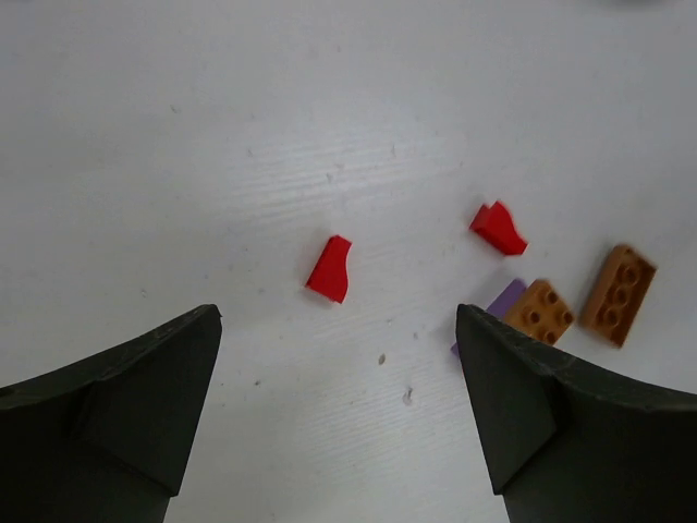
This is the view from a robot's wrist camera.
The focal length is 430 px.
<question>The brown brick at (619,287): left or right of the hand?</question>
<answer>right</answer>
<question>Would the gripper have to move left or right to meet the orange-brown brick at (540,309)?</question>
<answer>right</answer>
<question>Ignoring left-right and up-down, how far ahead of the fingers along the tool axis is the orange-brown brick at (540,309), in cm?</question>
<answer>about 5.1 centimetres</answer>
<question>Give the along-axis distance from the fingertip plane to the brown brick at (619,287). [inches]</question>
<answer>about 3.3 inches</answer>
